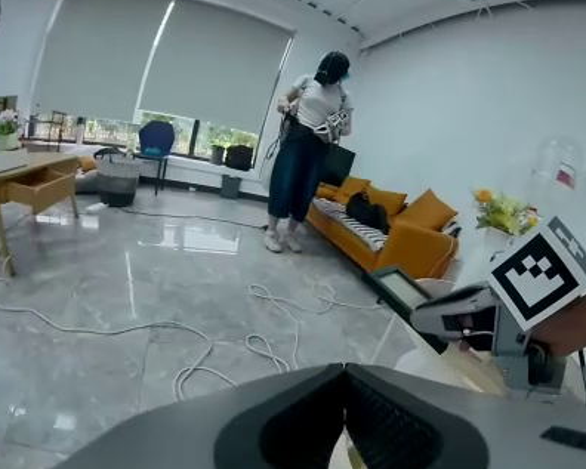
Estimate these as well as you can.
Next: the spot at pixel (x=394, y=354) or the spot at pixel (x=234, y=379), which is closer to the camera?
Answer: the spot at pixel (x=234, y=379)
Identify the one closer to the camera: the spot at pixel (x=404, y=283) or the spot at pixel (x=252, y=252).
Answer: the spot at pixel (x=404, y=283)
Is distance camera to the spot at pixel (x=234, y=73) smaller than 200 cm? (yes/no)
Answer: no
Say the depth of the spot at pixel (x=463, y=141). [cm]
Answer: ~138.6 cm
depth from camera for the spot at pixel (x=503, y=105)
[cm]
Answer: ~106.6 cm
